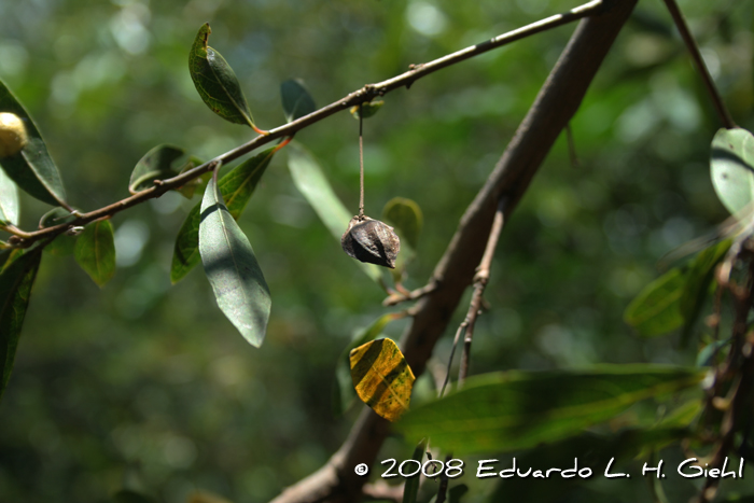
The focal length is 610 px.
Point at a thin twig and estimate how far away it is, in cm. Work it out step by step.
Location: (482, 287)
Endpoints: (458, 383), (503, 196)
Size in pixels = sqrt((503 - 458)**2 + (383 - 196)**2) = 192 px
Real size ~ 4.4 cm
Distance = focal length * real size / size in pixels = 610 * 4.4 / 192 = 14.0 cm
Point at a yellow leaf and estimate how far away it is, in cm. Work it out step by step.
Location: (382, 378)
Endpoints: (368, 343), (398, 417)
Size in pixels = sqrt((398 - 368)**2 + (417 - 343)**2) = 80 px
Real size ~ 1.6 cm
Distance = focal length * real size / size in pixels = 610 * 1.6 / 80 = 12.2 cm
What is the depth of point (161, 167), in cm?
14.8
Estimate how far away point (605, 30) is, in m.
0.143
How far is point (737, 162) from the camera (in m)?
0.135
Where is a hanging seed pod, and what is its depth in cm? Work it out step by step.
Location: (371, 241)
Endpoints: (346, 229), (396, 254)
Size in pixels = sqrt((396 - 346)**2 + (254 - 229)**2) = 56 px
Real size ~ 1.1 cm
Distance = focal length * real size / size in pixels = 610 * 1.1 / 56 = 12.0 cm
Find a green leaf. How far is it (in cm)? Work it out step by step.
Location: (539, 406)
Endpoints: (401, 430), (702, 374)
Size in pixels = sqrt((702 - 401)**2 + (430 - 374)**2) = 306 px
Real size ~ 4.8 cm
Distance = focal length * real size / size in pixels = 610 * 4.8 / 306 = 9.6 cm
